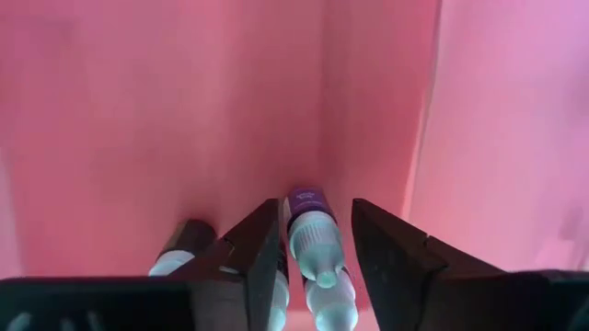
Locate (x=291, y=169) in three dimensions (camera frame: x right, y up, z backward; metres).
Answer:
(-0.001, -0.001, -0.127)

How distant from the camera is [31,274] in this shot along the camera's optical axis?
13.0 cm

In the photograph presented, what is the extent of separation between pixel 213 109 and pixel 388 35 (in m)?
0.074

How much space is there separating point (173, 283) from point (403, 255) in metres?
0.051

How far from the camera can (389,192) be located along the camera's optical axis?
134 millimetres

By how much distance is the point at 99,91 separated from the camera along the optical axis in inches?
4.40

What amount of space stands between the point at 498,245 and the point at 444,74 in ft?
0.302

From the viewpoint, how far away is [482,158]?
134mm

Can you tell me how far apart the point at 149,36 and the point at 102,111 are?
3.4cm

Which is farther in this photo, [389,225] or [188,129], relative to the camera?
[188,129]

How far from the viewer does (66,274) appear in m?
0.132

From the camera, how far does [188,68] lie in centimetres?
11.2

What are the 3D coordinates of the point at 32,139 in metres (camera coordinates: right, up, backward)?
(-0.101, 0.010, -0.114)

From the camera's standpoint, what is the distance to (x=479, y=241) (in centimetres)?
14.7

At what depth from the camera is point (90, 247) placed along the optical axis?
0.129 metres

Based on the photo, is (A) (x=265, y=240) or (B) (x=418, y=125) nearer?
(A) (x=265, y=240)

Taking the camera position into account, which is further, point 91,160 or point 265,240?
point 91,160
